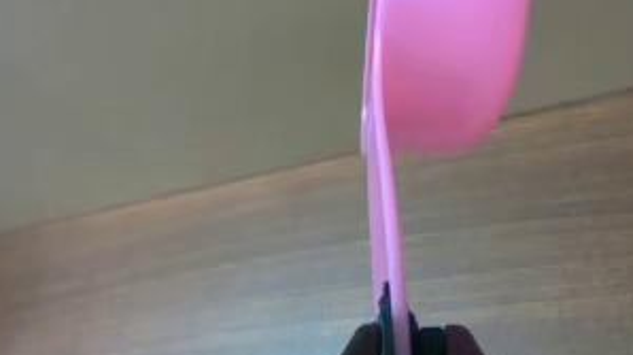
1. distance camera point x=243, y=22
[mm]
The depth is 532 millimetres.
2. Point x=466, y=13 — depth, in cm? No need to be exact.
That's 12 centimetres.
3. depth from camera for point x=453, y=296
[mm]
Close to 536 millimetres.
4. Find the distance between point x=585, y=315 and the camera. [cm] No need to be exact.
Its depth is about 46 centimetres.
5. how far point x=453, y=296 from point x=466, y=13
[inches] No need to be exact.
Around 17 inches.
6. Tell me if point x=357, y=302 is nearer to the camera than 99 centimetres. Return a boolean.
true
